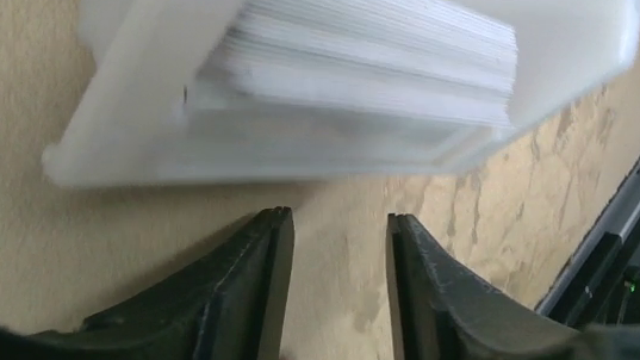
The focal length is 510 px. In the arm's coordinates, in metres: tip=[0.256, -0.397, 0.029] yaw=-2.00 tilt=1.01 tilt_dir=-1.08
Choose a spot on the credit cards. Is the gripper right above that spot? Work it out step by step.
Credit cards: at (377, 53)
Where the gripper would land: (296, 211)
Error right in the picture ≈ -0.023 m, ignoring height (the point only appears right of the landing spot because of the viewpoint)
Error up in the picture ≈ 0.047 m
Picture right, in the arm's axes = (cos(yaw), sin(yaw)) = (cos(-2.00), sin(-2.00)) = (-0.416, -0.909)
Picture up, in the arm's axes = (-sin(yaw), cos(yaw)) = (0.909, -0.416)
Move = error right * picture right + error up * picture up = -0.023 * (-0.416, -0.909) + 0.047 * (0.909, -0.416) = (0.052, 0.001) m
Goal = tip + move = (0.256, -0.397) + (0.052, 0.001) = (0.308, -0.396) m
Distance to move = sqrt(0.052^2 + 0.001^2) = 0.052 m
Lined up (within 0.02 m)? 0.052 >= 0.02, so no
